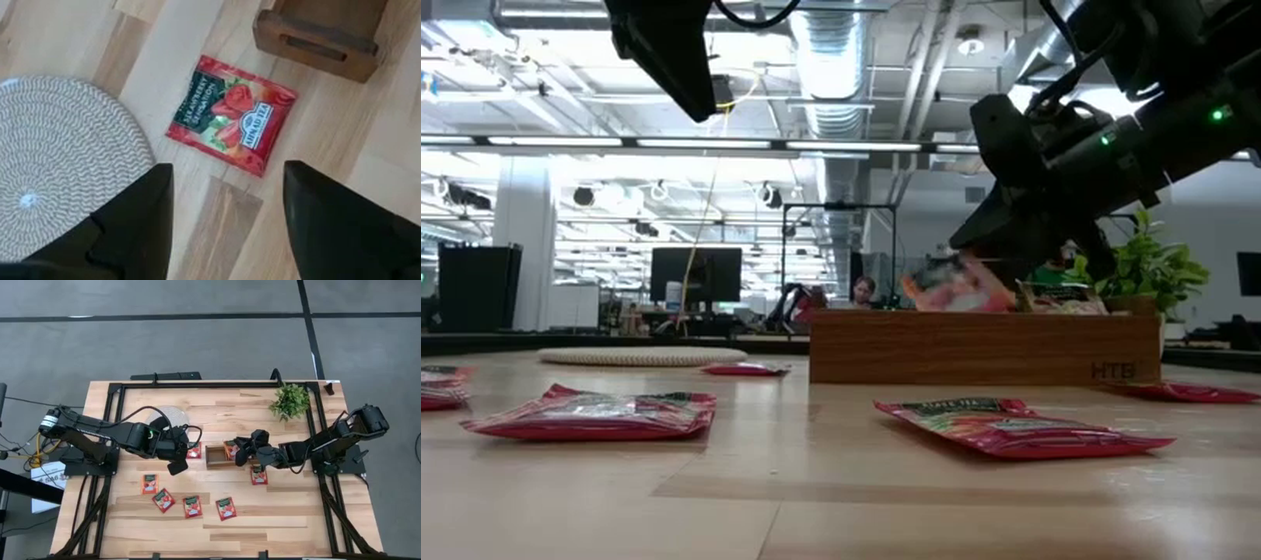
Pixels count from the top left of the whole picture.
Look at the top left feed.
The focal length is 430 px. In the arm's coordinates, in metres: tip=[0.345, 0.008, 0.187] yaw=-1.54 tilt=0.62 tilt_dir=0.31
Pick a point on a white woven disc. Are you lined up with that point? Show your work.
White woven disc: at (32, 171)
Where the gripper would land if lowered vertically: (261, 204)
Error right in the image ~ -0.172 m
Error up in the image ~ 0.025 m
Image right, in the arm's axes = (cos(yaw), sin(yaw)) = (cos(-1.54), sin(-1.54)) = (0.031, -1.000)
Image up, in the arm's axes = (-sin(yaw), cos(yaw)) = (1.000, 0.031)
Move = error right * image right + error up * image up = -0.172 * (0.031, -1.000) + 0.025 * (1.000, 0.031) = (0.020, 0.173) m
Goal = tip + move = (0.345, 0.008) + (0.020, 0.173) = (0.365, 0.181) m
Length of the move = sqrt(0.020**2 + 0.173**2) = 0.174 m
Lined up (within 0.02 m)? 0.174 >= 0.02, so no
